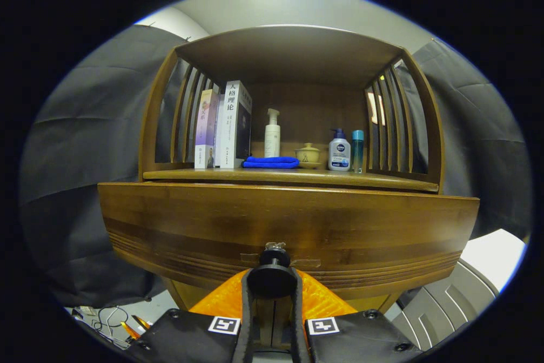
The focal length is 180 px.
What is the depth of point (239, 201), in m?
0.15
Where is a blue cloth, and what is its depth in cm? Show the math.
Pixel: (274, 163)
Edges: (243, 162), (299, 162)
Size in pixels = 299 - 243 = 56 px
Real size: about 13.2 cm
Distance = focal length * real size / size in pixels = 180 * 13.2 / 56 = 42.4 cm
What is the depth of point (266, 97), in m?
0.52
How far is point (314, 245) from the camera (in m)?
0.15
